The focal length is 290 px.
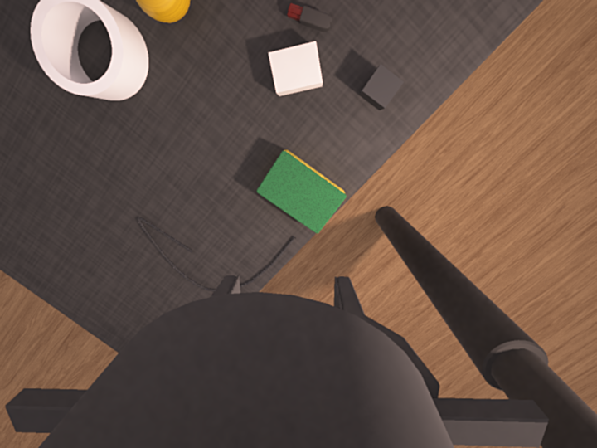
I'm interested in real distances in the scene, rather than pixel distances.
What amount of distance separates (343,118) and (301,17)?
115mm

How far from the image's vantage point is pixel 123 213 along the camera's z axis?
409 millimetres

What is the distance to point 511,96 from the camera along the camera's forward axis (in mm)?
1058

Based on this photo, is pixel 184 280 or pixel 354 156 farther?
pixel 184 280

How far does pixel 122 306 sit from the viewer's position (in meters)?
0.453

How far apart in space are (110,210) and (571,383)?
2.002 metres

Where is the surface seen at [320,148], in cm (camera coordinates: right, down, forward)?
(2.8, -9.4, 36.7)

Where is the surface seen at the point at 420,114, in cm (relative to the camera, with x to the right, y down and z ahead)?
(14.6, -13.0, 34.8)

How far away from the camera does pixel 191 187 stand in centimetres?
39.2

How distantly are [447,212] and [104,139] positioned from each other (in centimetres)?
118.7

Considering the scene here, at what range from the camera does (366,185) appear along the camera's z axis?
3.879ft

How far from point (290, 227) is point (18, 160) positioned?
380mm

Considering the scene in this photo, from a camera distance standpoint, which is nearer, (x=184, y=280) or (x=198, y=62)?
(x=198, y=62)

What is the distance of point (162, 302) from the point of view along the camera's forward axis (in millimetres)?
447

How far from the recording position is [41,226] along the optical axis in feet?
1.387

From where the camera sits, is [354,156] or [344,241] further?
[344,241]

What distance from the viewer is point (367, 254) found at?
1266 millimetres
